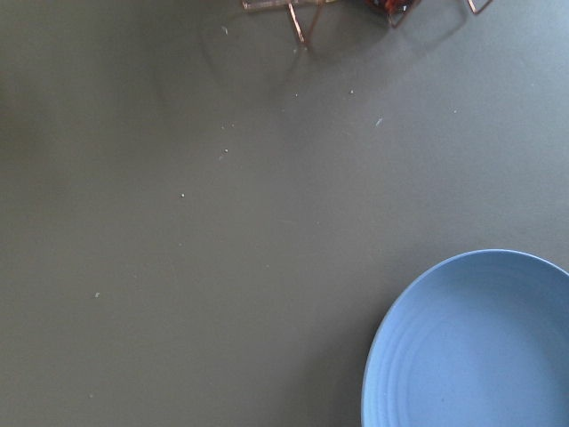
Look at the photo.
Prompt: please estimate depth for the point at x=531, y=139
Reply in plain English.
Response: Maybe 0.374 m.

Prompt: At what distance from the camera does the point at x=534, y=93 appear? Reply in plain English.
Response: Close to 0.385 m.

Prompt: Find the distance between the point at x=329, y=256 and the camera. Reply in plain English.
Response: The point at x=329, y=256 sits about 0.320 m away.

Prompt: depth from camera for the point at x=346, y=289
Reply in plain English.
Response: Roughly 0.318 m.

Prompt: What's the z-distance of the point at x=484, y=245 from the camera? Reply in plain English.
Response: About 0.346 m.

